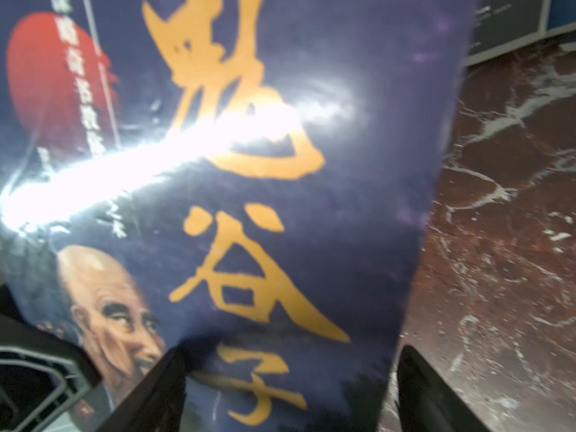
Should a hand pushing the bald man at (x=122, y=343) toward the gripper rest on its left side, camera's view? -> Yes.
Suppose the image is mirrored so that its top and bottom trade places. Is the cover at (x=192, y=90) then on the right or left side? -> Left.
